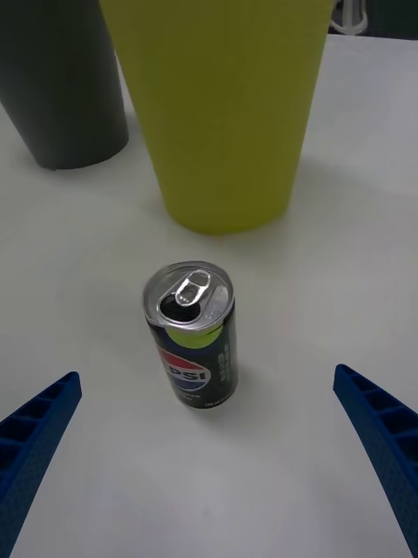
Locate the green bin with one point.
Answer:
column 226, row 113
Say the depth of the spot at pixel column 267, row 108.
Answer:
272 mm
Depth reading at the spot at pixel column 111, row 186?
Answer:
469 mm
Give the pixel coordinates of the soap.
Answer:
no soap visible
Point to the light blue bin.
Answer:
not found
